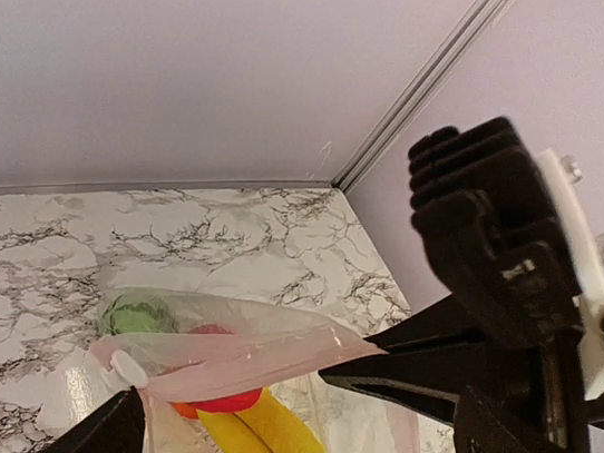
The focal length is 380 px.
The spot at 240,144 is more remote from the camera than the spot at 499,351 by 47.3 cm.
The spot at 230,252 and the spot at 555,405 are 48.0 cm apart.
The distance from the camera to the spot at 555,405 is 9.0 cm.
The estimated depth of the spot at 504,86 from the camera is 52.9 cm.
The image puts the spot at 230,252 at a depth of 53.4 cm.
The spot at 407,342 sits 13.2 cm from the camera.
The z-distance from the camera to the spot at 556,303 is 6.5 cm.
